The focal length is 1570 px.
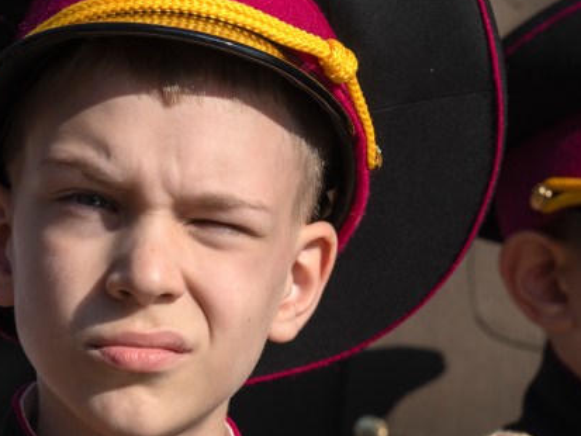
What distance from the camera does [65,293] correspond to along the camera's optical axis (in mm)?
1492

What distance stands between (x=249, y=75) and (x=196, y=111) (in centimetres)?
8

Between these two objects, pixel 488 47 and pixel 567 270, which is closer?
pixel 488 47

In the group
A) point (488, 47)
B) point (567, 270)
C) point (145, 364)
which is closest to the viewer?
point (145, 364)

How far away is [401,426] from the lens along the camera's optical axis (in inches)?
96.5

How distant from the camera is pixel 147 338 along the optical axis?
4.83 feet

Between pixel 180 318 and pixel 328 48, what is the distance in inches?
12.3

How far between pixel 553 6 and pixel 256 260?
849 millimetres

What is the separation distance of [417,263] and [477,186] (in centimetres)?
12

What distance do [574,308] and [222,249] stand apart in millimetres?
770

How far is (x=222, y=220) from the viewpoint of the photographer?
1529 mm

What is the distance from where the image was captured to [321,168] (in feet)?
5.51

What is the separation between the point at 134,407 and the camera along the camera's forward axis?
1.50 meters

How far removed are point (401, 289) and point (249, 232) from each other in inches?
15.1

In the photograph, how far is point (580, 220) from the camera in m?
2.16

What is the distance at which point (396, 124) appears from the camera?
1.77 metres

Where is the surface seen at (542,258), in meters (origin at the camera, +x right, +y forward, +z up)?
(0.35, 2.18, -0.06)

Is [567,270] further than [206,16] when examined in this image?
Yes

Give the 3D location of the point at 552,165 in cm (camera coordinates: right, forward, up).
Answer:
(36, 218, 7)

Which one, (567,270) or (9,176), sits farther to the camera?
(567,270)

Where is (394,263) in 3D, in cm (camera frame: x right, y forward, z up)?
(12, 187, -5)

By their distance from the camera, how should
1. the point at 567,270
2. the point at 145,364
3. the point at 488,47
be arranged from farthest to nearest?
1. the point at 567,270
2. the point at 488,47
3. the point at 145,364

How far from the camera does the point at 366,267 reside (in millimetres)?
1868
